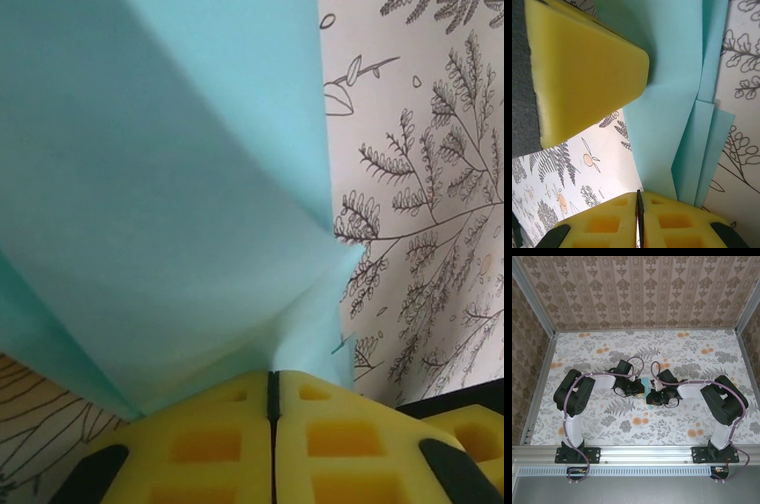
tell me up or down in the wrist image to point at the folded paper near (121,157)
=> up
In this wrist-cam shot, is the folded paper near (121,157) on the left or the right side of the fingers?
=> left
